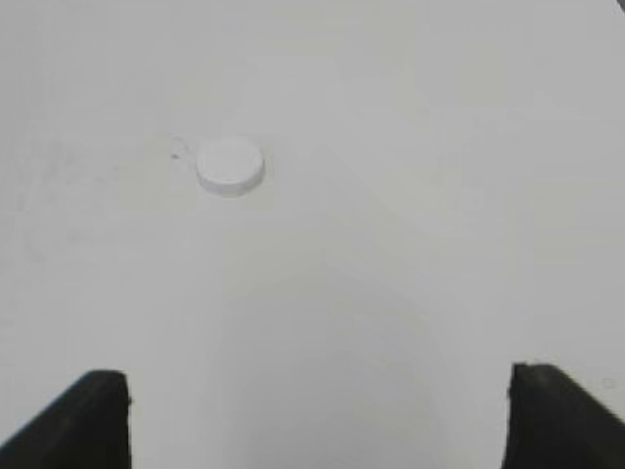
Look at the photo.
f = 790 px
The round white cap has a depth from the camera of 18 inches.
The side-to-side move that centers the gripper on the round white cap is 2 inches to the left.
